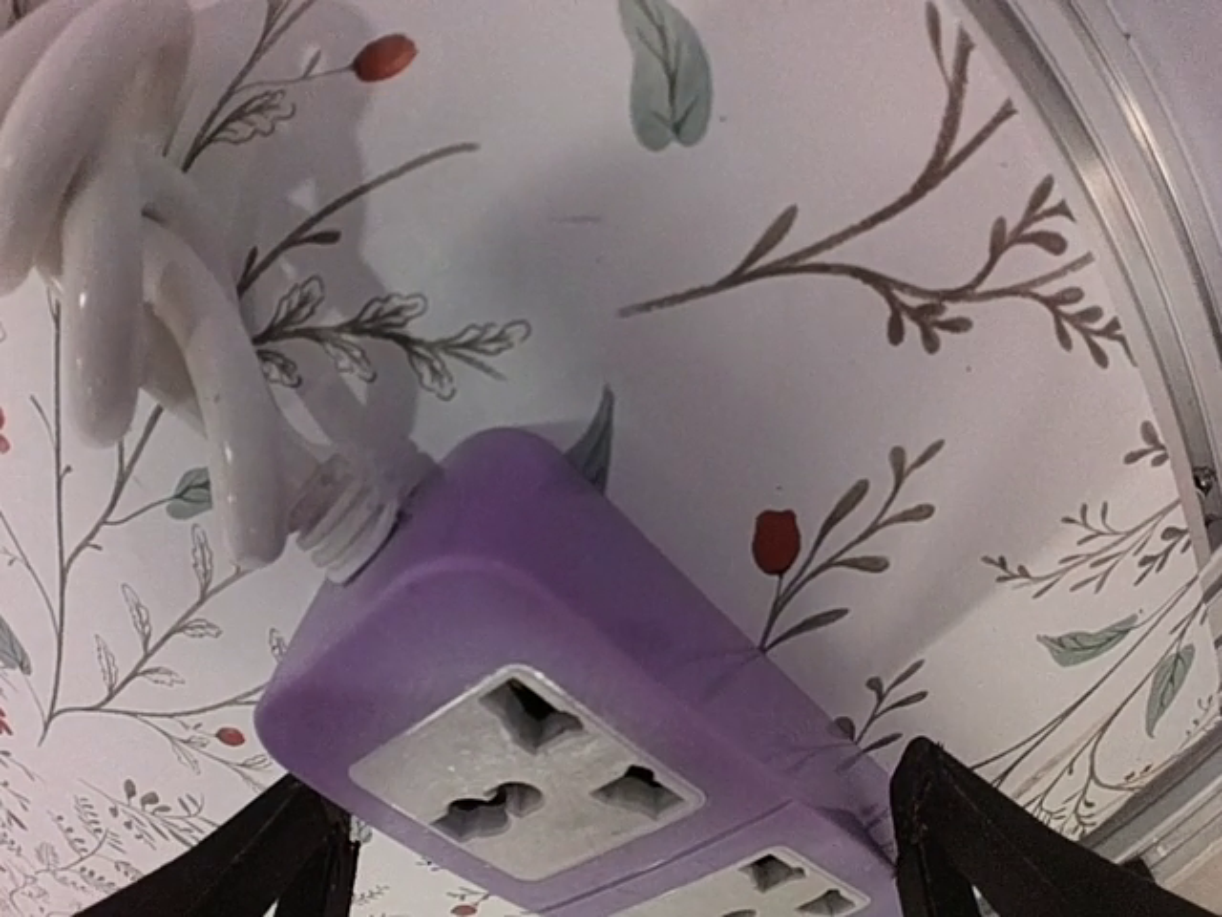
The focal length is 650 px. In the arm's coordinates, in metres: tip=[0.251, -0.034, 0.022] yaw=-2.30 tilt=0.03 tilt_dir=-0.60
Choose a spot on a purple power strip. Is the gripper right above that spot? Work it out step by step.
Purple power strip: at (516, 572)
Going straight down, the gripper lands at: (621, 791)
Error right in the picture ~ -0.009 m
Error up in the picture ~ 0.052 m
Picture right, in the arm's axes = (cos(yaw), sin(yaw)) = (cos(-2.30), sin(-2.30)) = (-0.666, -0.746)
Picture up, in the arm's axes = (-sin(yaw), cos(yaw)) = (0.746, -0.666)
Move = error right * picture right + error up * picture up = -0.009 * (-0.666, -0.746) + 0.052 * (0.746, -0.666) = (0.045, -0.028) m
Target = tip + move = (0.251, -0.034) + (0.045, -0.028) = (0.296, -0.062) m
Distance to move = sqrt(0.045**2 + (-0.028)**2) = 0.053 m
Lined up (within 0.02 m)? 0.053 >= 0.02, so no
